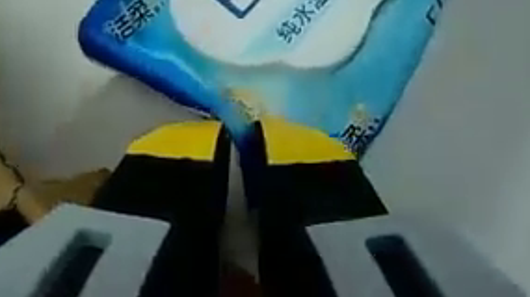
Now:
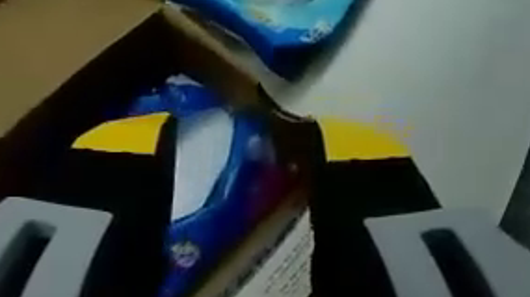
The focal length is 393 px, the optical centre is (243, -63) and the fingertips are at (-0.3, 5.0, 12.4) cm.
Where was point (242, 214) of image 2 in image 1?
out of view
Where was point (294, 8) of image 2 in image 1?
[312, 87]
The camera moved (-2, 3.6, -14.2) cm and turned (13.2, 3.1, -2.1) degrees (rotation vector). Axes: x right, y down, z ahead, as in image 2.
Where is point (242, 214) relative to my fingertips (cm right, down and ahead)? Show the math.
Match in image 1: out of view, so can't triangulate
Estimated depth ≈ 16.2 cm
Right of the camera ≈ 0.0 cm
Down from the camera ≈ 13.9 cm
From the fingertips = (right, down, depth) − fingertips = (0.0, 13.9, 16.2) − (-0.3, 5.0, 12.4) = (0.3, 8.9, 3.8) cm
Between the fingers? no
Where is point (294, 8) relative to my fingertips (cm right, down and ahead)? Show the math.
Match in image 1: (312, 87)
Lens distortion: small
Without the rotation = (312, 87) rotated by (-13.2, -3.1, 2.1) degrees = (290, 204)
Parallax in y = 204 − 8 = 196 px
Pixels from centre = 204 − (-63) = 267 px
Depth = (focal length × move down − pixels from centre × move ahead) ÷ parallax = (393 × 3.6 − 267 × (-14.2)) ÷ 196 = (1414.8 − (-3791.4)) ÷ 196 = 5206.2 ÷ 196 = 26.6 cm
Right of the camera = (x − centre x) × depth ÷ focal length = (294 − 243) × 26.6 ÷ 393 = 3.5 cm
Down from the camera = (y − centre y) × depth ÷ focal length = (8 − (-63)) × 26.6 ÷ 393 = 4.8 cm
From the fingertips = (right, down, depth) − fingertips = (3.5, 4.8, 26.6) − (-0.3, 5.0, 12.4) = (3.8, -0.2, 14.2) cm
Between the fingers? no
